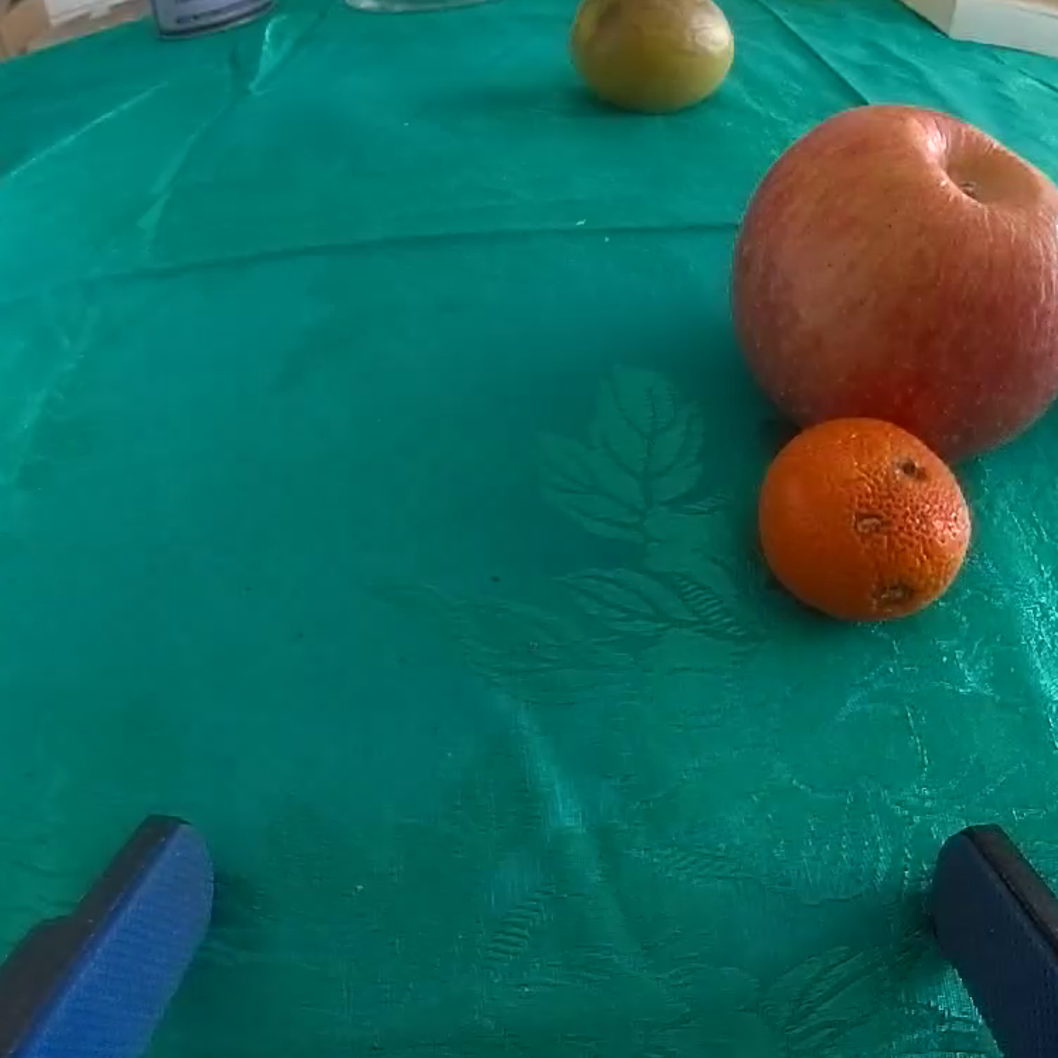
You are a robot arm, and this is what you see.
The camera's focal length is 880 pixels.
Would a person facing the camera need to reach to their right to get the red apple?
No.
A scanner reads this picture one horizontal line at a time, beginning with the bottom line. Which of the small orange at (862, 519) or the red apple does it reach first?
The small orange.
